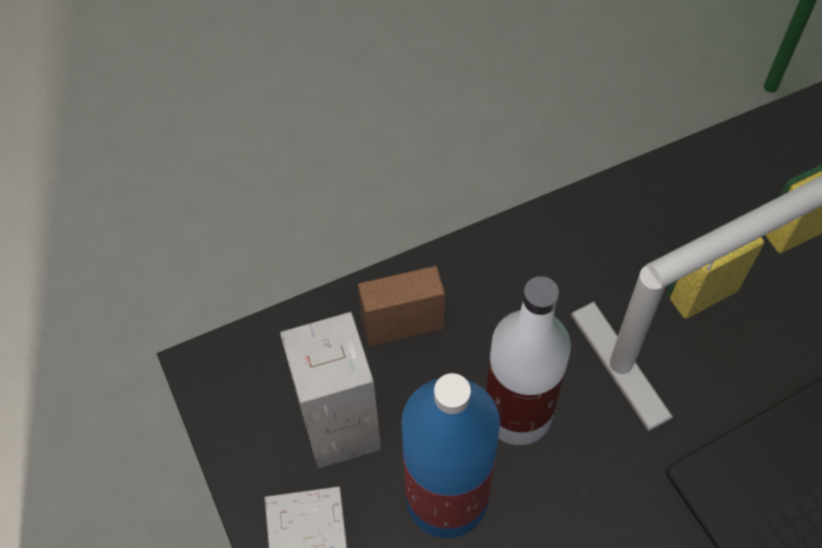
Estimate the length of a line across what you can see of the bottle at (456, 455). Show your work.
True span ≈ 8.3 cm
Opposite edges: (403, 455), (495, 455)
Span in the image = 495 - 403 = 92 px
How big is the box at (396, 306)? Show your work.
True span ≈ 9.2 cm
Opposite edges: (361, 315), (443, 296)
Span in the image = √((443 - 361)² + (315 - 296)²) = 84 px
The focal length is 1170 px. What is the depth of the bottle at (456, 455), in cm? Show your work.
Distance from the camera = focal length · true span / span in the image = 1170 · 8.3 / 92 = 105.6 cm
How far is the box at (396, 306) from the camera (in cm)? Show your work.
Distance from the camera = focal length · true span / span in the image = 1170 · 9.2 / 84 = 128.1 cm
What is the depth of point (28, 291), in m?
2.109
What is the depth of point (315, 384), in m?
1.101
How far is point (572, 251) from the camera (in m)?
1.389
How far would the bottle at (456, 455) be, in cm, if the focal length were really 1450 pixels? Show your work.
Distance from the camera = focal length · true span / span in the image = 1450 · 8.3 / 92 = 130.8 cm
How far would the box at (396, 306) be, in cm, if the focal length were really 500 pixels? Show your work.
Distance from the camera = focal length · true span / span in the image = 500 · 9.2 / 84 = 54.8 cm
